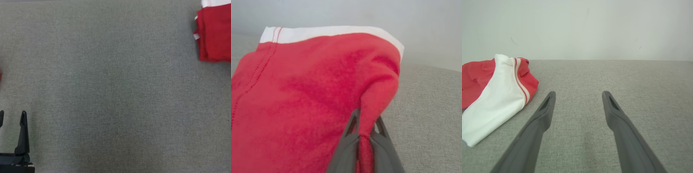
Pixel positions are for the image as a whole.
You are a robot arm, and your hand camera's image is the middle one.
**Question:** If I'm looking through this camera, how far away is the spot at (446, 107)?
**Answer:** 18.8 cm

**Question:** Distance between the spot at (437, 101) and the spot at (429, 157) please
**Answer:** 7.6 cm

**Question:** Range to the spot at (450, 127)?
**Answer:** 17.2 cm

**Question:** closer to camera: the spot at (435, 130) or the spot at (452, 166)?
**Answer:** the spot at (452, 166)

